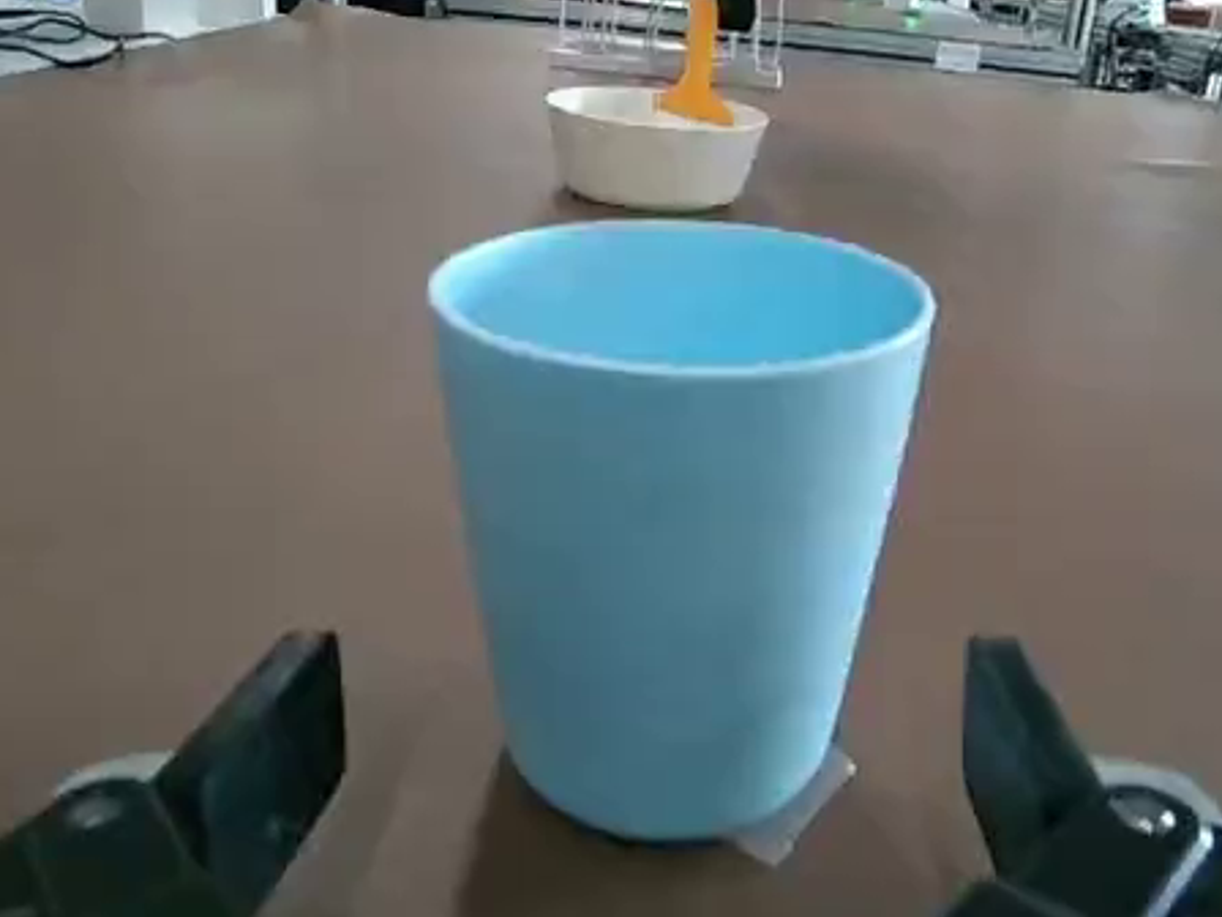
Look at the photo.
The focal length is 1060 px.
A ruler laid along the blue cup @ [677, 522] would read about 98 millimetres.
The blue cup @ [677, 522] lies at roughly 135 millimetres from the camera.
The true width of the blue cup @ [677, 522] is 62 millimetres.
